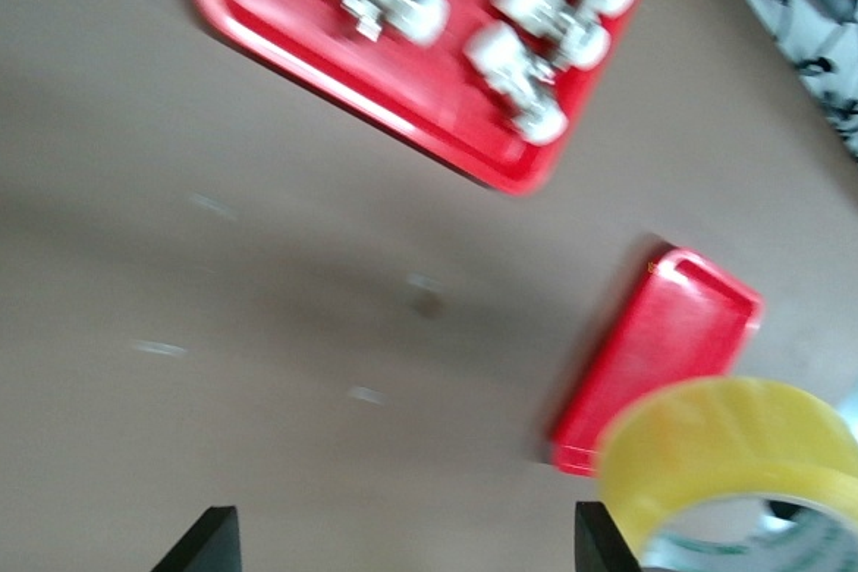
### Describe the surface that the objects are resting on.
They are on a plain, smooth grey-brown surface.

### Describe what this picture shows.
A slightly blurry view from above shows two red trays on a plain grey-brown surface, one holding white and metallic fittings and the other empty, with a roll of yellowish tape in the lower right and dark gripper fingertips at the bottom edge.

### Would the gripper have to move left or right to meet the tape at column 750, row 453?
right

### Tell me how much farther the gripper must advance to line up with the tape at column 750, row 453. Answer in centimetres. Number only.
6.8

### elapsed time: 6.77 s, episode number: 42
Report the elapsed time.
6.77 s

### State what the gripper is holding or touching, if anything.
The gripper doesn't appear to be holding anything between its fingers.

